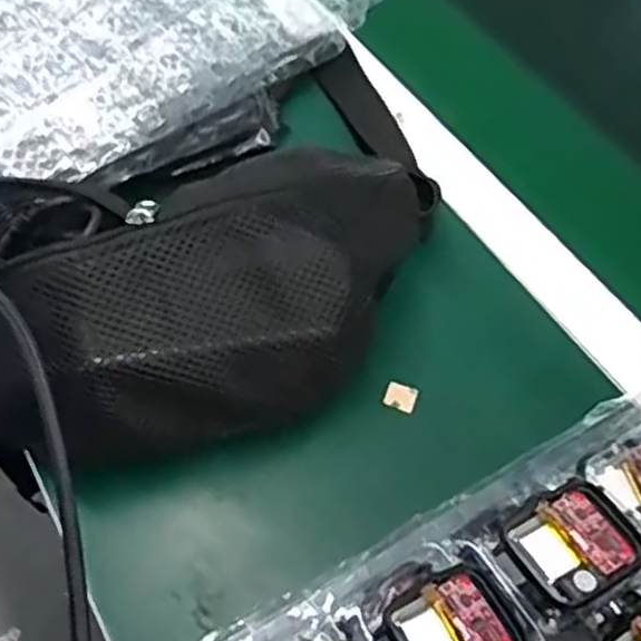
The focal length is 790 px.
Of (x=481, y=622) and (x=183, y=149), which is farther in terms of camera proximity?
(x=183, y=149)

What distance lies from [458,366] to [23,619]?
2.728 feet

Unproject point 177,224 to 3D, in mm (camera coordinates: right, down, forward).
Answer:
(-65, -43, 358)

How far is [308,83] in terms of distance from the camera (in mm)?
575

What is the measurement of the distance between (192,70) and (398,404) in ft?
0.849

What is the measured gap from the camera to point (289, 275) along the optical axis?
1.239 ft

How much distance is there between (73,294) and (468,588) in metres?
0.201

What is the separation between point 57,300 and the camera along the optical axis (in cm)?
33.7

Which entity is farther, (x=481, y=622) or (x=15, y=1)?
(x=15, y=1)

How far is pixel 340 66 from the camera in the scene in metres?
0.573

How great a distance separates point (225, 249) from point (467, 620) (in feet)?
0.625

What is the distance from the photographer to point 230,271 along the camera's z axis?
1.207ft

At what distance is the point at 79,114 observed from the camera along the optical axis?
0.481m

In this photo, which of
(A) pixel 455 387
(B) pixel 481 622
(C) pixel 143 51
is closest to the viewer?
(B) pixel 481 622

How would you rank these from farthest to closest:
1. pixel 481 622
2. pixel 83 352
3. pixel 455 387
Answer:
pixel 455 387 → pixel 83 352 → pixel 481 622

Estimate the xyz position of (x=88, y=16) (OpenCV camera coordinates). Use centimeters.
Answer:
(-15.4, -20.1, 52.2)

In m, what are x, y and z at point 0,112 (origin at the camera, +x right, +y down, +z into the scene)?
(-0.196, -0.128, 0.473)

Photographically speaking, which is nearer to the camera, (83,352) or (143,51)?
(83,352)

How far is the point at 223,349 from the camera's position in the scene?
36.4cm

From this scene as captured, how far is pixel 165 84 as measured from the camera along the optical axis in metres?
0.513

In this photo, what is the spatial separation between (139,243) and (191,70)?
8.36 inches

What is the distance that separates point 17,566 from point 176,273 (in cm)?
87.0

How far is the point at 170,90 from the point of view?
515 millimetres
